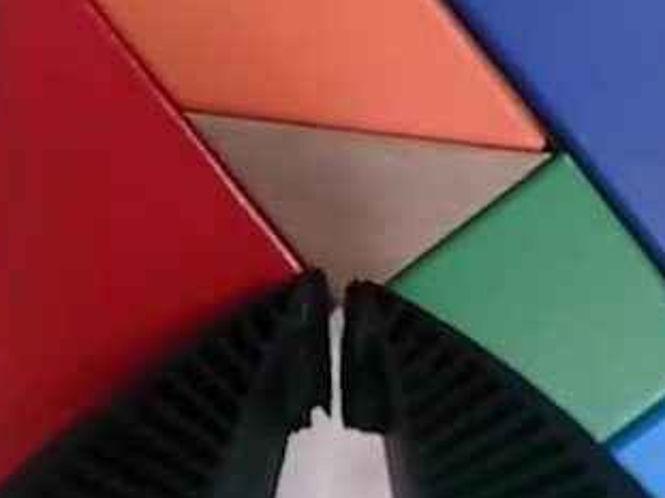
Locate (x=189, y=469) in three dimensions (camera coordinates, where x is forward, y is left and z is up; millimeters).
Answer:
(95, 14, -21)

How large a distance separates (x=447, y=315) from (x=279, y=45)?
1.66 inches

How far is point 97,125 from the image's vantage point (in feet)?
0.416

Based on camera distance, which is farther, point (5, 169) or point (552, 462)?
point (5, 169)

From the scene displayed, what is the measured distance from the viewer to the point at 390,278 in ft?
0.426

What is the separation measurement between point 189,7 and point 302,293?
0.039m

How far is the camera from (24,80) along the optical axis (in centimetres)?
12.6

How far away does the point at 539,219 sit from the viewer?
12.7 cm

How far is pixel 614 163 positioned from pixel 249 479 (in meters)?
0.061

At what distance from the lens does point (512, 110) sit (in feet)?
0.406

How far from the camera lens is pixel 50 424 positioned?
0.450 feet

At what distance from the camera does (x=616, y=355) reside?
131mm

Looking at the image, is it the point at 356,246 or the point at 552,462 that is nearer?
the point at 552,462

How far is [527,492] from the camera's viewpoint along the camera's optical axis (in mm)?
92

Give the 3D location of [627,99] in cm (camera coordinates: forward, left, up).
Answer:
(12.3, -3.8, 1.9)

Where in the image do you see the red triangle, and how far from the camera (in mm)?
[97,210], 130 mm

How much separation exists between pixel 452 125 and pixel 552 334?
0.031m
